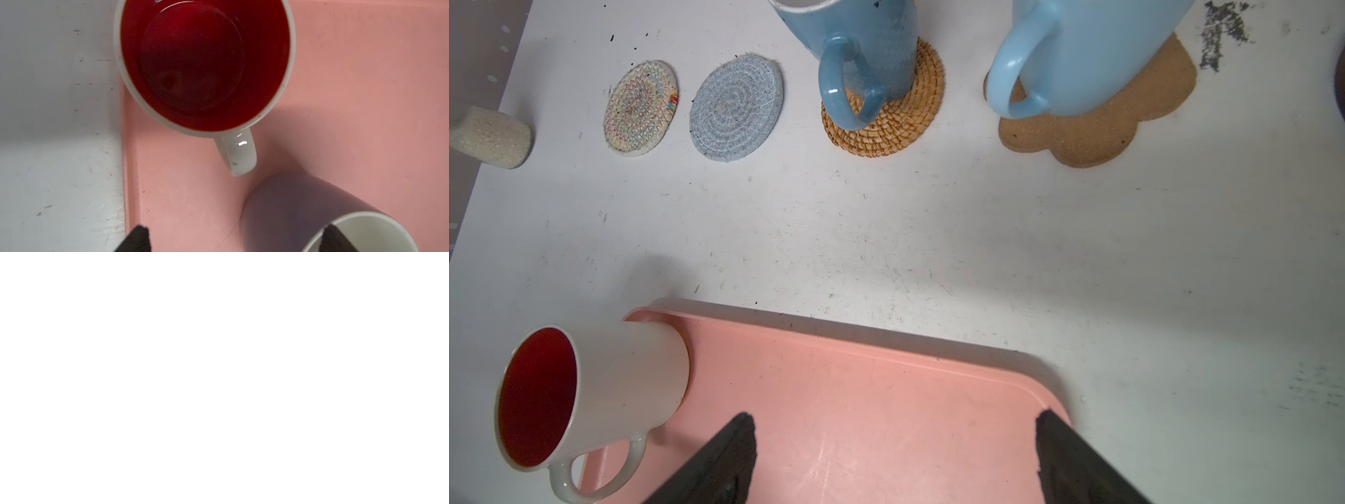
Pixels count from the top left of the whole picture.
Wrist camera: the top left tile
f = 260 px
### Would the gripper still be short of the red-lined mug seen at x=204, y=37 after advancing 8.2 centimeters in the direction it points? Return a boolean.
True

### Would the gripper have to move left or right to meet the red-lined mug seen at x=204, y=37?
left

